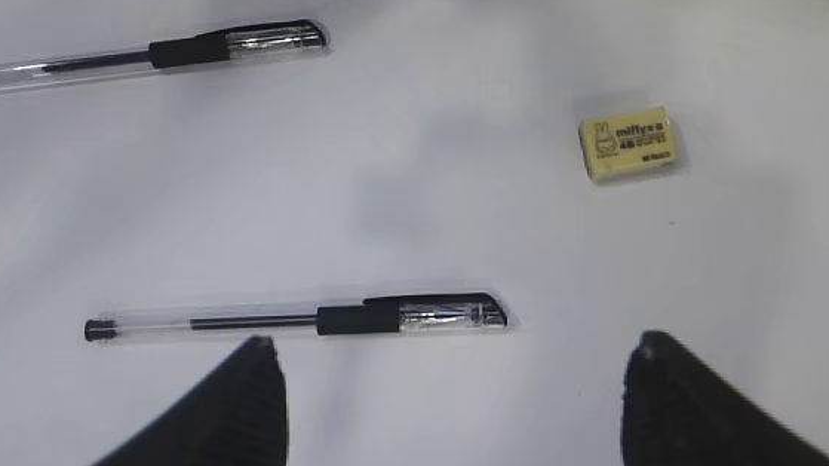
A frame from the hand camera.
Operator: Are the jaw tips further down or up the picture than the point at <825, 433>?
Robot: up
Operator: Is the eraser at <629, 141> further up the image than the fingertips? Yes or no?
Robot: yes
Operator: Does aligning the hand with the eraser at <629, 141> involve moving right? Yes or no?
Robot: yes
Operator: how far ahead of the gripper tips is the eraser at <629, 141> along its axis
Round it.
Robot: 16 centimetres
